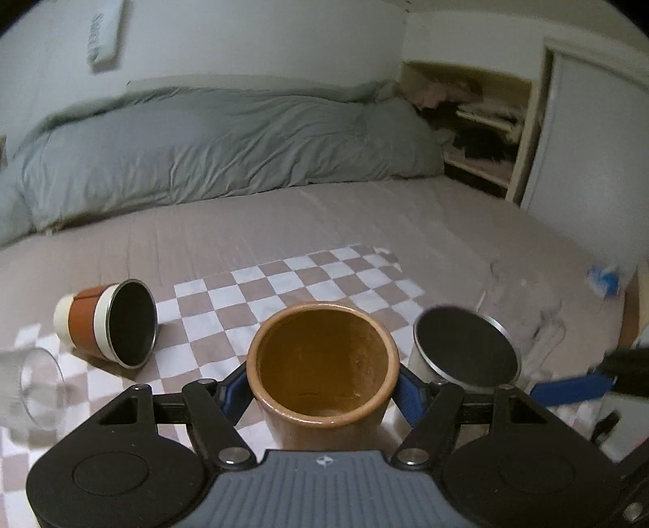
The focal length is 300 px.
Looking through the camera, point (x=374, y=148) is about 112.8 cm away.
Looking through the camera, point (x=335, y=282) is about 40.8 cm away.
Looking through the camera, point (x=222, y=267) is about 56.3 cm away.
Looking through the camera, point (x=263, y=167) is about 91.9 cm away.
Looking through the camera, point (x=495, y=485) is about 4.5 cm away.
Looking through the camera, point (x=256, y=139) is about 91.6 cm away.
